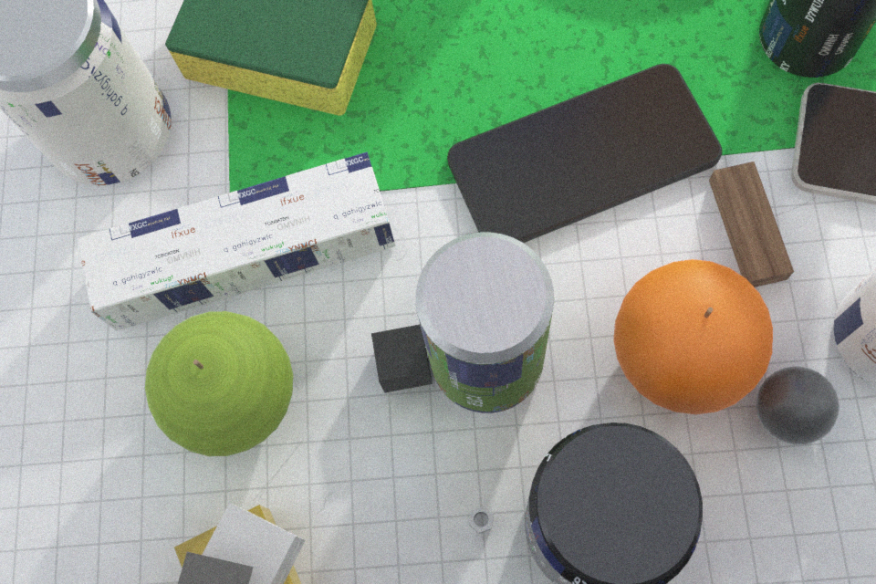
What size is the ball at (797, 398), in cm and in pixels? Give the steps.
True size ≈ 4.1 cm
Edge pixels: (797, 367), (797, 443)
Size in the image = 443 - 367 = 76 px
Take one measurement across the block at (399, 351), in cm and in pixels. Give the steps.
True size ≈ 3.5 cm
Edge pixels: (395, 328), (406, 387)
Size in the image = sqrt((406 - 395)^2 + (387 - 328)^2) = 60 px
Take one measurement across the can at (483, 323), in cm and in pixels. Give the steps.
True size ≈ 6.1 cm
Edge pixels: (420, 323), (550, 323)
Size in the image = 550 - 420 = 130 px
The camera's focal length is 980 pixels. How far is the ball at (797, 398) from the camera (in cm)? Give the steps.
Depth = focal length * true size / size in the image = 980 * 4.1 / 76 = 52.9 cm
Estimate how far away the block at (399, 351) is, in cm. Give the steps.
Depth = focal length * true size / size in the image = 980 * 3.5 / 60 = 57.2 cm
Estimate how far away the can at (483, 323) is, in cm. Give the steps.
Depth = focal length * true size / size in the image = 980 * 6.1 / 130 = 46.0 cm
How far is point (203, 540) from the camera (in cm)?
52.5
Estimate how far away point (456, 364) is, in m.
0.468
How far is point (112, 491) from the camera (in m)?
0.565
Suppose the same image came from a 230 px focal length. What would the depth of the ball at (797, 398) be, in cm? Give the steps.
Depth = focal length * true size / size in the image = 230 * 4.1 / 76 = 12.4 cm
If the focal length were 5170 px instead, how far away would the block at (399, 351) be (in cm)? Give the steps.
Depth = focal length * true size / size in the image = 5170 * 3.5 / 60 = 301.6 cm
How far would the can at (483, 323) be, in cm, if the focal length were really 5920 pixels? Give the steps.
Depth = focal length * true size / size in the image = 5920 * 6.1 / 130 = 277.8 cm
